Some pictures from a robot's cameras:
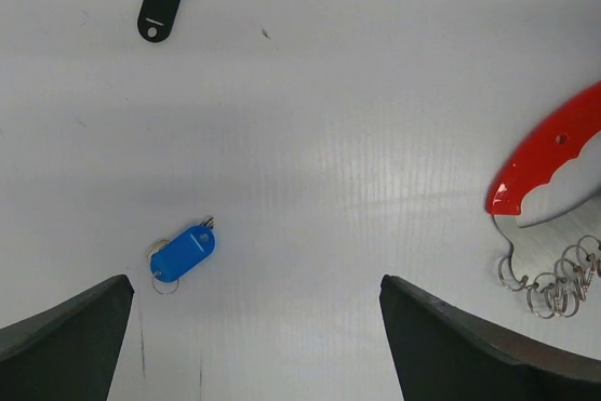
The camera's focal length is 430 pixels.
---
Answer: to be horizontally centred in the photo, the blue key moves right.
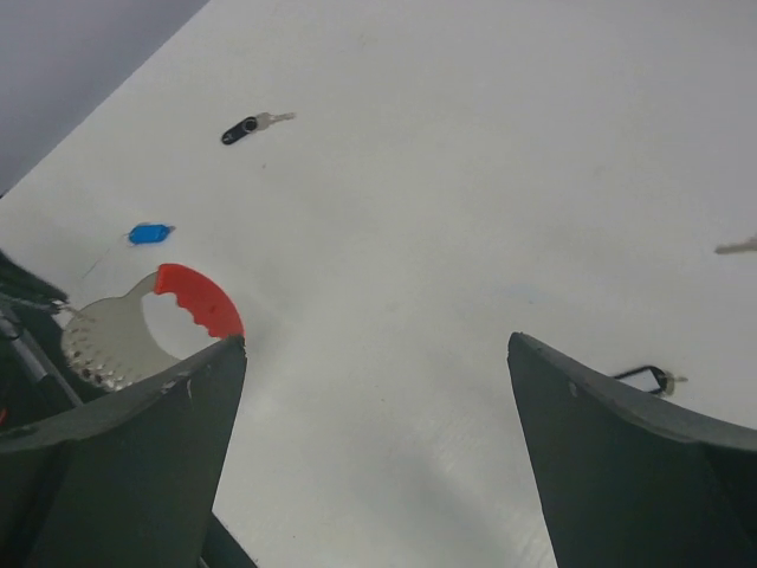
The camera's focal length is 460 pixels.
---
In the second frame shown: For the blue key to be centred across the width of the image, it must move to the right.
